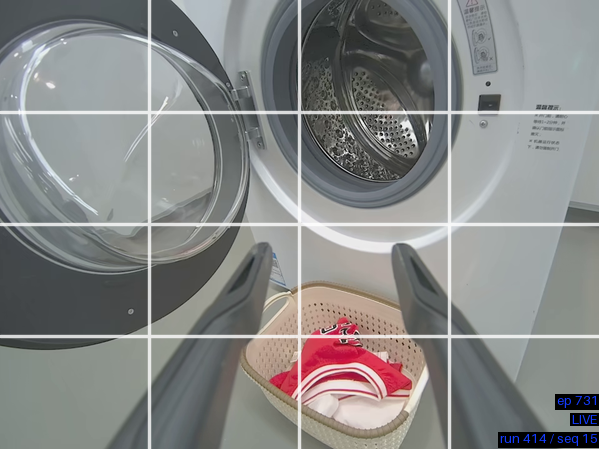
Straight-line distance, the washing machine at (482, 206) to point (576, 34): 18.9 cm.
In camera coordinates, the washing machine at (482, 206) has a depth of 36.1 cm.
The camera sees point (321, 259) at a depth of 63.8 cm.
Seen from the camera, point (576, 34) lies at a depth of 23.4 cm.
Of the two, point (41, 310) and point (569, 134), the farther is point (41, 310).
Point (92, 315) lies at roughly 36.4 cm from the camera.
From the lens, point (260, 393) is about 58.9 cm away.
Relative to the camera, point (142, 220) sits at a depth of 35.4 cm.
